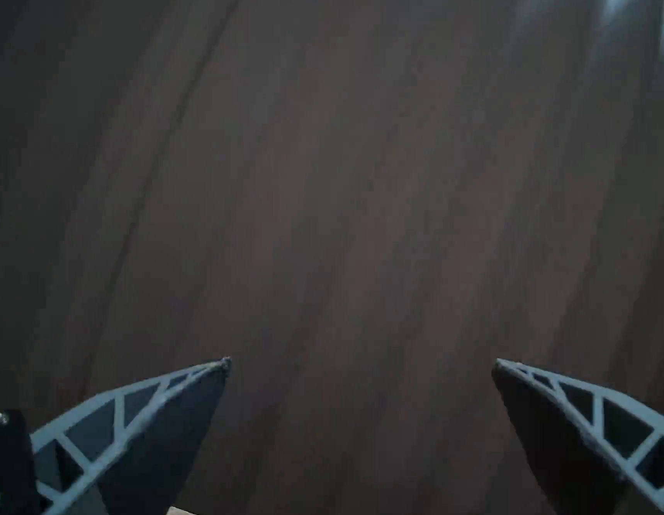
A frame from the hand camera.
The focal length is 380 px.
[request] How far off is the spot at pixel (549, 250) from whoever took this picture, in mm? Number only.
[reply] 854
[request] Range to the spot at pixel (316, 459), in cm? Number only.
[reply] 87.8
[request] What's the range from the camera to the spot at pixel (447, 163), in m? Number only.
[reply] 0.846
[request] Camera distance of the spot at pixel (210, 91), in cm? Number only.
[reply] 81.7
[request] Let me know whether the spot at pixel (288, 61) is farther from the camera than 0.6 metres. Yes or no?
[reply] Yes
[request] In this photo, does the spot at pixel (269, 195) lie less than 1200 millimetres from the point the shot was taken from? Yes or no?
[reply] Yes
